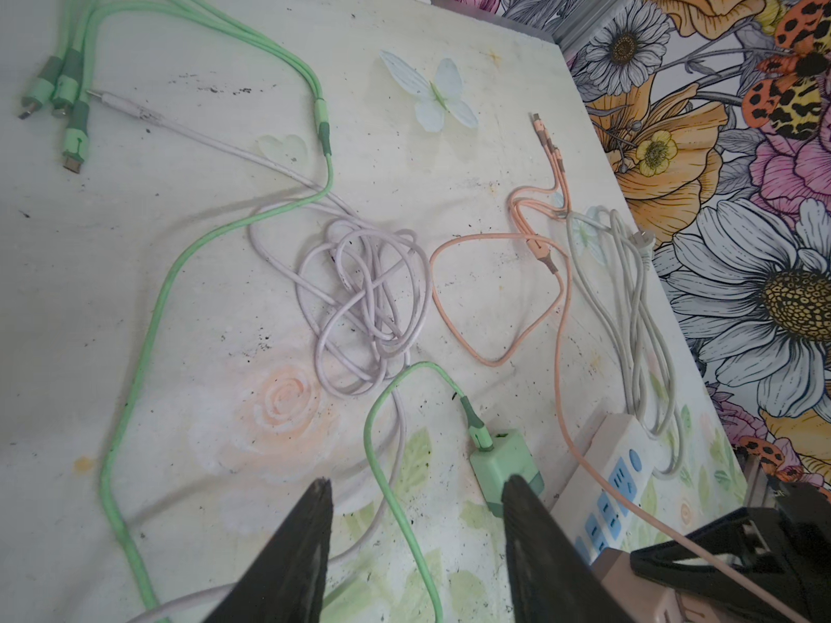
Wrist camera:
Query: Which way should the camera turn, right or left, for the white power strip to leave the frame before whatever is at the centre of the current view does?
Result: left
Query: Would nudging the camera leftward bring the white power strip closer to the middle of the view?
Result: no
